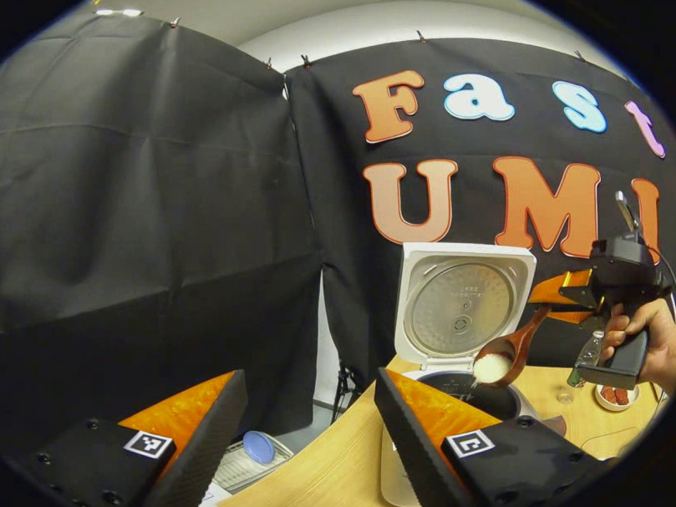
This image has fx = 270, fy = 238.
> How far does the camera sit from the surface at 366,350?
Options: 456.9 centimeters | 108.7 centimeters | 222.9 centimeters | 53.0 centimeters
108.7 centimeters
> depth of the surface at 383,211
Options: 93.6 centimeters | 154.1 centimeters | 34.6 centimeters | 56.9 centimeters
93.6 centimeters
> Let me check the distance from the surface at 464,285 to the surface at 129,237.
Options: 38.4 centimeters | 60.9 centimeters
60.9 centimeters
